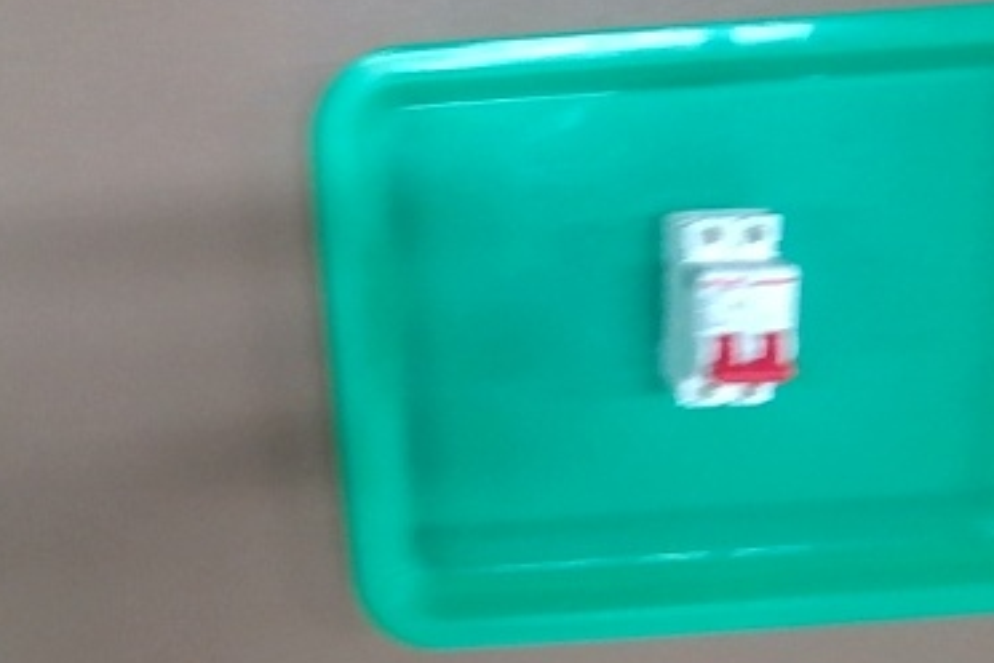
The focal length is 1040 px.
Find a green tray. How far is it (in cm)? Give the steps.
Pixel: (442, 533)
Edge pixels: (725, 25), (768, 625)
Span in the image = sqrt((768 - 725)^2 + (625 - 25)^2) = 602 px
Actual span ≈ 26.7 cm
Depth = focal length * actual span / span in the image = 1040 * 26.7 / 602 = 46.1 cm
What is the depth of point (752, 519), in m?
0.483
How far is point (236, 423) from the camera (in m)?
0.475
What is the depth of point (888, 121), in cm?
43.3
